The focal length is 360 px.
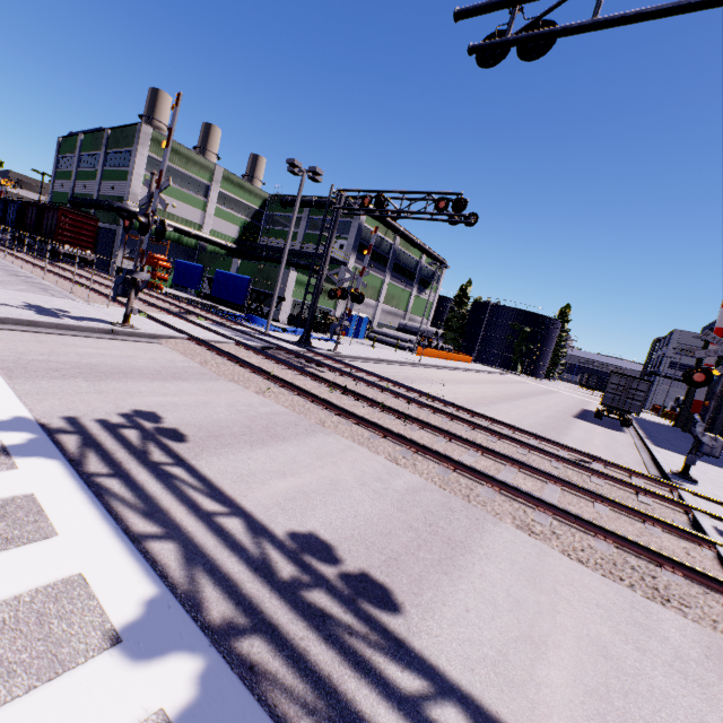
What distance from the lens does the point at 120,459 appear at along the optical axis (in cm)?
488

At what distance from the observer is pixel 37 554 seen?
312cm

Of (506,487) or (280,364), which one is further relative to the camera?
(280,364)

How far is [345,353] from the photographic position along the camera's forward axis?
22.8 m

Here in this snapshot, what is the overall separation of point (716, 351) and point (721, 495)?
15.2ft

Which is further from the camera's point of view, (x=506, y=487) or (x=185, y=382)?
(x=185, y=382)

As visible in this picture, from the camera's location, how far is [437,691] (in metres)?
2.86

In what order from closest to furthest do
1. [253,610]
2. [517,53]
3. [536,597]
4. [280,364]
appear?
1. [253,610]
2. [536,597]
3. [517,53]
4. [280,364]

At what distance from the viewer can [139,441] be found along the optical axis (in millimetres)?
5492

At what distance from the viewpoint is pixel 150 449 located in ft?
17.6

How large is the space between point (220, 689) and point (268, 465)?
11.3 ft

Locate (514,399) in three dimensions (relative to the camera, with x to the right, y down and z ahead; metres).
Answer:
(10.65, 2.63, 25.14)

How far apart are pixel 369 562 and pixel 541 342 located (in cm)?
7623

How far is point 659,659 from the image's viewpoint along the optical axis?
12.7ft

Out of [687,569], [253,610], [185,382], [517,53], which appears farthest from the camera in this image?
[185,382]

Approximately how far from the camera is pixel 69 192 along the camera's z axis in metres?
45.0

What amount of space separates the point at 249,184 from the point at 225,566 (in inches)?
1980

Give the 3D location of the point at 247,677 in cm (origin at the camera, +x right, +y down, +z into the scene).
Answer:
(-81, 226, 259)

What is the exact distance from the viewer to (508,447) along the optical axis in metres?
10.8

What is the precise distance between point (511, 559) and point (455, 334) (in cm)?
7468

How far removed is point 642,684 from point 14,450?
289 inches

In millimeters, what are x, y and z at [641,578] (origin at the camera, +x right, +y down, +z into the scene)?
(4106, 3193, 5309)

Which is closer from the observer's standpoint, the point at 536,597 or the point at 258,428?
the point at 536,597
